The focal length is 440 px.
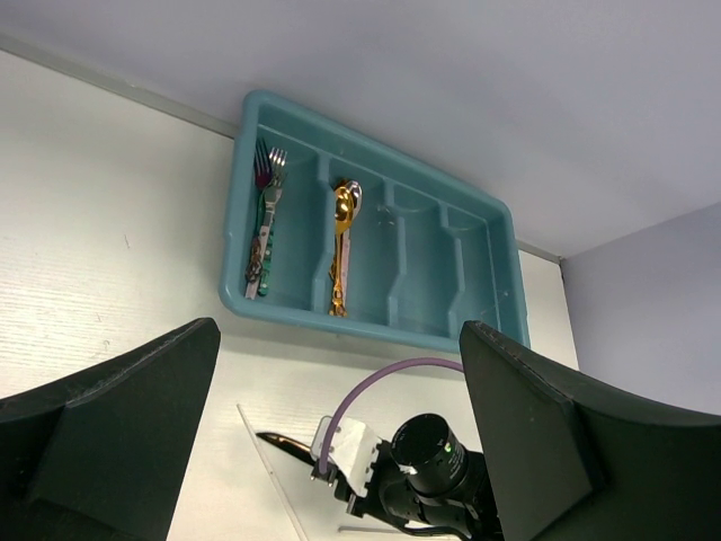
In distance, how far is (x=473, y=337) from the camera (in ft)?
0.449

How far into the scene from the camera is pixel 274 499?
49.9cm

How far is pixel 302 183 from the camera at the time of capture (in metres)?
0.635

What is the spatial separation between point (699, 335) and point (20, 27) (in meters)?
1.151

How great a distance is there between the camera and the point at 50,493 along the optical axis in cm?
6.9

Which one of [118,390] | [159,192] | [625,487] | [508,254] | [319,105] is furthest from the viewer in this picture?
[508,254]

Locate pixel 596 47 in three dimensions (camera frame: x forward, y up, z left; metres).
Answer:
(0.523, 0.276, -0.289)

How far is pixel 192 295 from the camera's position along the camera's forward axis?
520 millimetres

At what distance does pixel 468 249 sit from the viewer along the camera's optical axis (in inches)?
31.86

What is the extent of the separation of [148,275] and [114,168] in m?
0.136

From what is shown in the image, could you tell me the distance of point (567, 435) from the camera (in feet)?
0.252

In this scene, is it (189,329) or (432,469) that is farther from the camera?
(432,469)

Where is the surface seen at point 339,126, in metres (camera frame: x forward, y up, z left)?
(0.620, 0.212, 0.023)

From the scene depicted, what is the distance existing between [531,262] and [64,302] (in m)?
0.866

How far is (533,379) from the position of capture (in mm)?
92

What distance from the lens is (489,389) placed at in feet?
0.398

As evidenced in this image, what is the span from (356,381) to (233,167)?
32.5 centimetres

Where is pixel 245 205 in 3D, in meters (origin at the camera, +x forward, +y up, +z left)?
(0.490, 0.080, 0.124)

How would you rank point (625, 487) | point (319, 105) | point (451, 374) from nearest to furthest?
point (625, 487)
point (319, 105)
point (451, 374)

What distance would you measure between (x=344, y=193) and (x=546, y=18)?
0.331 metres

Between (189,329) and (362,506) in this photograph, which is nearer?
(189,329)

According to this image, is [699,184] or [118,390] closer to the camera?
[118,390]

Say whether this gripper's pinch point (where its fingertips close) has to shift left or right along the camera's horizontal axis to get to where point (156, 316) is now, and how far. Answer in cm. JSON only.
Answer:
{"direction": "left", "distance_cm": 21.8}

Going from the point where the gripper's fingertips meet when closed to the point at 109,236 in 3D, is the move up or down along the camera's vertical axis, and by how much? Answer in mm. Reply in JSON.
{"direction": "up", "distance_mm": 63}

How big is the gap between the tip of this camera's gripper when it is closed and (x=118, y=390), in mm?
75

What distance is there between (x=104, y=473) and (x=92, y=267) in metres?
0.453

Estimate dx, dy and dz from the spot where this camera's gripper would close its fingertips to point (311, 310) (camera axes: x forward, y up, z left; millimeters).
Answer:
(397, -24, 50)
